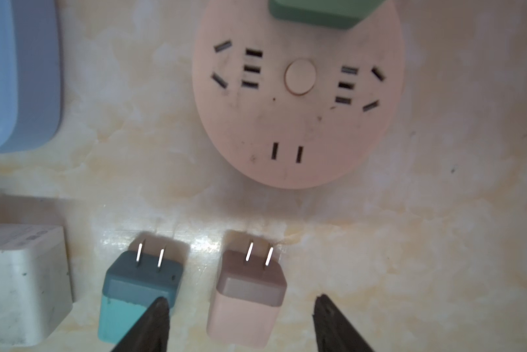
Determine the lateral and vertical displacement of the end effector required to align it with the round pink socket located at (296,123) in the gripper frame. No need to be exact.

Right by 3 cm, up by 6 cm.

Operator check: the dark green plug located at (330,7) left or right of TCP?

Right.

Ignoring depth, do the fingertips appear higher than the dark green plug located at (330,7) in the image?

No.

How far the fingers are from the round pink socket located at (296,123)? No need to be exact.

About 8 cm.

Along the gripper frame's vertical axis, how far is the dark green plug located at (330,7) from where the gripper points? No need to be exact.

Up by 11 cm.

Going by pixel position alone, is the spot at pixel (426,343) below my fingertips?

Yes.

